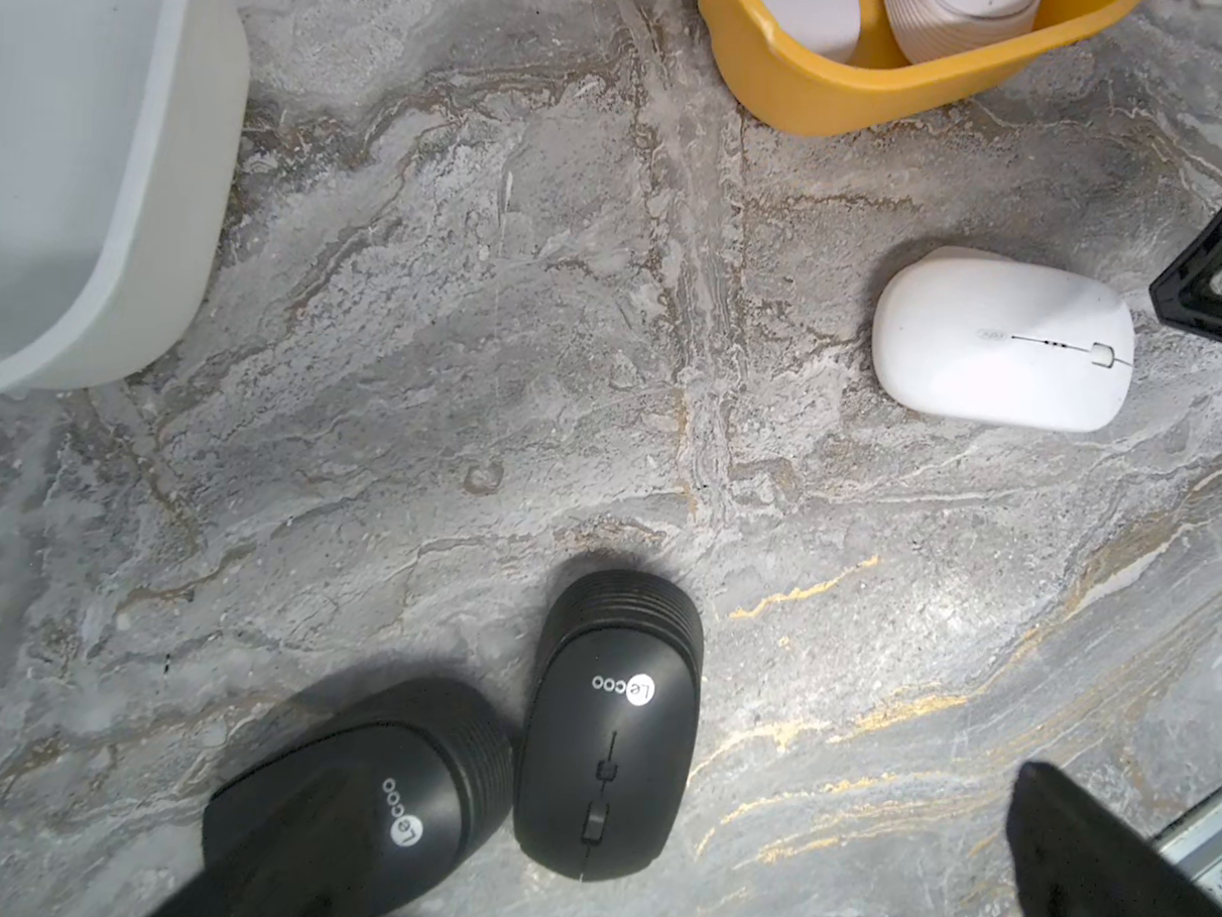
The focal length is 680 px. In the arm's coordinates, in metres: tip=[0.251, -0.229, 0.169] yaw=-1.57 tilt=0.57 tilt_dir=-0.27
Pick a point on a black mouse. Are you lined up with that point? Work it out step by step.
Black mouse: pixel (617, 696)
Spot straight below the gripper: (632, 630)
Error right in the image ≈ -0.005 m
Error up in the image ≈ -0.019 m
Image right, in the arm's axes = (cos(yaw), sin(yaw)) = (cos(-1.57), sin(-1.57)) = (0.001, -1.000)
Image up, in the arm's axes = (-sin(yaw), cos(yaw)) = (1.000, 0.001)
Move = error right · image right + error up · image up = -0.005 · (0.001, -1.000) + (-0.019) · (1.000, 0.001) = (-0.019, 0.005) m
Goal = tip + move = (0.251, -0.229) + (-0.019, 0.005) = (0.232, -0.224) m
Length of the move = √((-0.019)² + 0.005²) = 0.01965 m
Lined up (within 0.02 m)? 0.01965 < 0.02, so yes
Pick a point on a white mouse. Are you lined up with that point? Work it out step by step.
White mouse: pixel (1000, 339)
Spot straight below the gripper: (632, 630)
Error right in the image ≈ 0.139 m
Error up in the image ≈ 0.096 m
Image right, in the arm's axes = (cos(yaw), sin(yaw)) = (cos(-1.57), sin(-1.57)) = (0.001, -1.000)
Image up, in the arm's axes = (-sin(yaw), cos(yaw)) = (1.000, 0.001)
Move = error right · image right + error up · image up = 0.139 · (0.001, -1.000) + 0.096 · (1.000, 0.001) = (0.096, -0.139) m
Goal = tip + move = (0.251, -0.229) + (0.096, -0.139) = (0.347, -0.368) m
Length of the move = √(0.096² + (-0.139)²) = 0.169 m
Lined up (within 0.02 m)? 0.169 ≥ 0.02, so no
